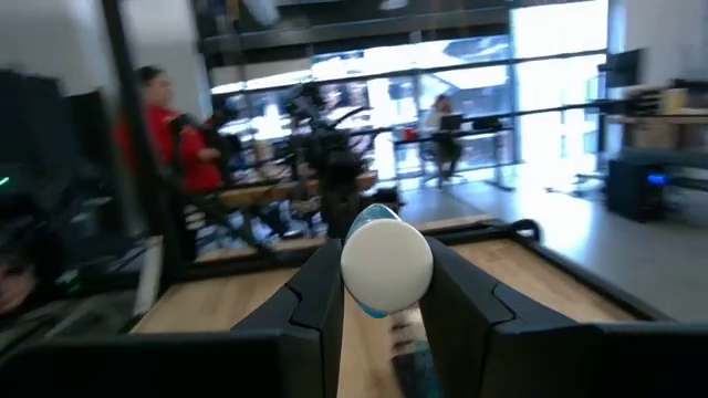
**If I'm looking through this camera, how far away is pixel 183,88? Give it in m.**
About 3.52 m.

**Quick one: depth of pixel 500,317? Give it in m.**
About 0.06 m.

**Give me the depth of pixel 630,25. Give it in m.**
About 4.03 m.

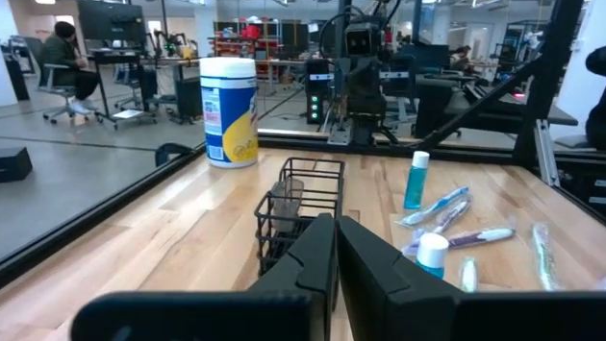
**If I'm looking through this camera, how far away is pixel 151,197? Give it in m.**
About 0.55 m.

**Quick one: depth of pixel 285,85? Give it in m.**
About 4.54 m.

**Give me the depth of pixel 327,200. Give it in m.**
About 0.52 m.

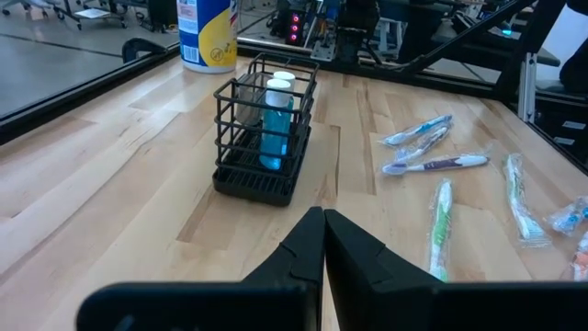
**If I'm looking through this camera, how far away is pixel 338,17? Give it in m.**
About 0.63 m.

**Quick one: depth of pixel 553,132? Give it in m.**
About 0.77 m.

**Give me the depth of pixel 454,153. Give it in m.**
About 0.46 m.

